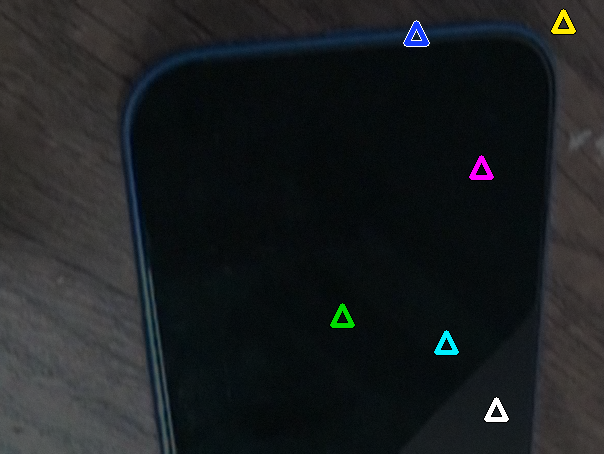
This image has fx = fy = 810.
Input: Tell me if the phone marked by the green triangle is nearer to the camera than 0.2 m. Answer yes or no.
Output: yes
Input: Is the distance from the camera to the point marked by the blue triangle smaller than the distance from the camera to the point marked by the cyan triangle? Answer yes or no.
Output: yes
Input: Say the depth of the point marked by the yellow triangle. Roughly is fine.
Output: 0.14 m
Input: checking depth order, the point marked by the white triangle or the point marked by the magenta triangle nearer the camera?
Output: the point marked by the magenta triangle
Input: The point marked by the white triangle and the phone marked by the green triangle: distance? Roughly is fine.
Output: 0.04 m
